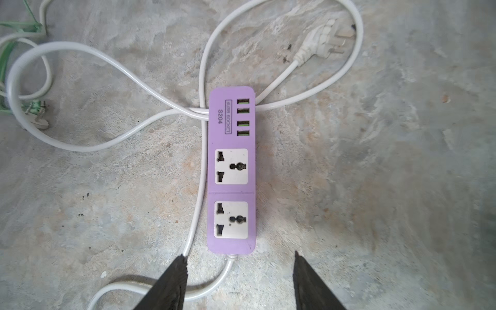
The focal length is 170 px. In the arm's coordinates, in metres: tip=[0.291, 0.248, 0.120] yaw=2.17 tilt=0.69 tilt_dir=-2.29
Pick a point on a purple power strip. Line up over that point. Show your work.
Purple power strip: at (231, 227)
Going straight down, the gripper lands at: (253, 239)
Error right in the image ≈ -0.021 m
Error up in the image ≈ 0.010 m
Image right, in the arm's axes = (cos(yaw), sin(yaw)) = (cos(2.17), sin(2.17)) = (-0.564, 0.826)
Image up, in the arm's axes = (-sin(yaw), cos(yaw)) = (-0.826, -0.564)
Move = error right * image right + error up * image up = -0.021 * (-0.564, 0.826) + 0.010 * (-0.826, -0.564) = (0.004, -0.023) m
New position = tip + move = (0.291, 0.248) + (0.004, -0.023) = (0.295, 0.225) m
Length of the move = sqrt(0.004^2 + (-0.023)^2) = 0.023 m
Lined up to begin with (within 0.02 m)? 0.023 >= 0.02, so no
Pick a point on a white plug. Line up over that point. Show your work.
White plug: at (321, 43)
Going straight down, the gripper lands at: (253, 239)
Error right in the image ≈ 0.080 m
Error up in the image ≈ 0.196 m
Image right, in the arm's axes = (cos(yaw), sin(yaw)) = (cos(2.17), sin(2.17)) = (-0.564, 0.826)
Image up, in the arm's axes = (-sin(yaw), cos(yaw)) = (-0.826, -0.564)
Move = error right * image right + error up * image up = 0.080 * (-0.564, 0.826) + 0.196 * (-0.826, -0.564) = (-0.207, -0.044) m
New position = tip + move = (0.291, 0.248) + (-0.207, -0.044) = (0.084, 0.204) m
Length of the move = sqrt((-0.207)^2 + (-0.044)^2) = 0.212 m
Lined up to begin with (within 0.02 m)? 0.212 >= 0.02, so no
